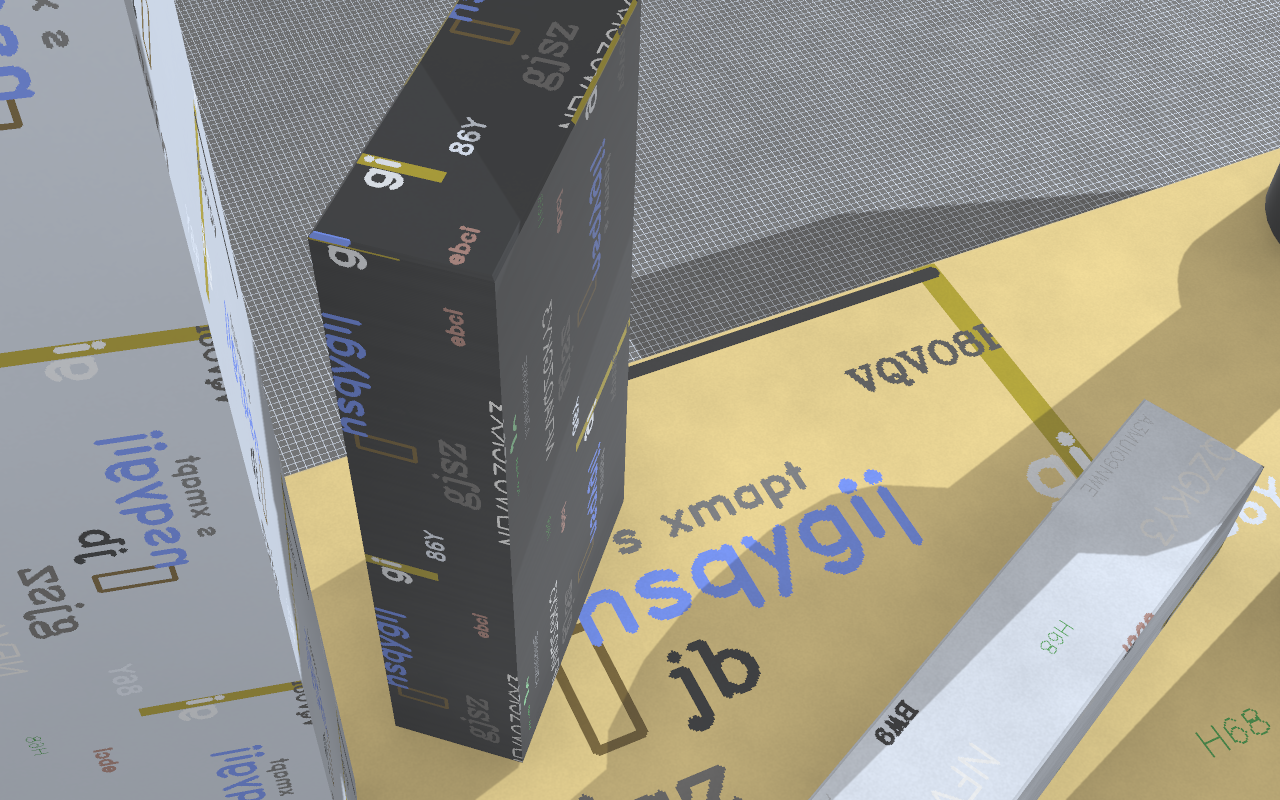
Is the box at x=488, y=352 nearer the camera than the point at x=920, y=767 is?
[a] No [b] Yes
b
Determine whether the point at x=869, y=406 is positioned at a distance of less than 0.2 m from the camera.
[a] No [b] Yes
a
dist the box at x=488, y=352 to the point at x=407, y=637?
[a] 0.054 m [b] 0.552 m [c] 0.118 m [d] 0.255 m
c
